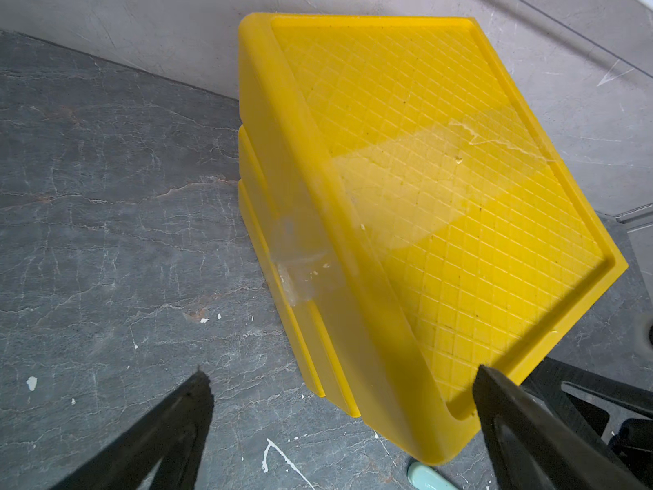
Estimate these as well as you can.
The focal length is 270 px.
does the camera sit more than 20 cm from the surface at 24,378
Yes.
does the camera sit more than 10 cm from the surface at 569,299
Yes.
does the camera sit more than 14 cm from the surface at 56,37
Yes.
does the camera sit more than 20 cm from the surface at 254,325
Yes.
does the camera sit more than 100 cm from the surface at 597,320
No.
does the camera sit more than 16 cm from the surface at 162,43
Yes.
